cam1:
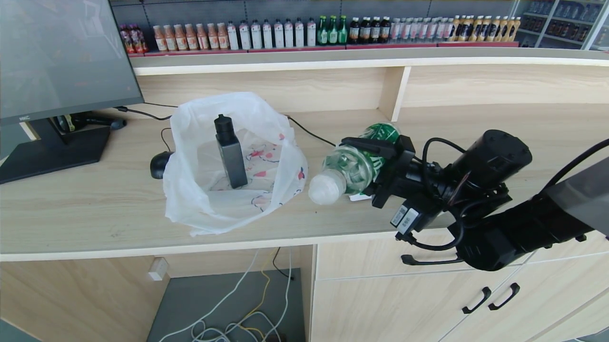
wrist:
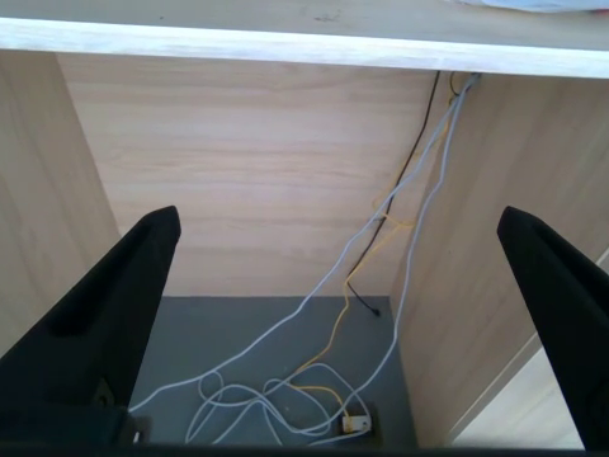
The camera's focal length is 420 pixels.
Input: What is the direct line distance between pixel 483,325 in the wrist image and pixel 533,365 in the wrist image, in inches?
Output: 4.7
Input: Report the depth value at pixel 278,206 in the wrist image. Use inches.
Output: 40.8
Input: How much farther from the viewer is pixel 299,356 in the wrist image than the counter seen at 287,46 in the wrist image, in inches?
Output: 34.3
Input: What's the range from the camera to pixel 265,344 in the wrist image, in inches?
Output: 47.0
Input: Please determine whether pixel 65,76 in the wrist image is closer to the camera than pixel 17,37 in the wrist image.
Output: nope
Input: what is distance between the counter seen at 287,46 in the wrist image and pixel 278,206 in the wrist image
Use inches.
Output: 29.0
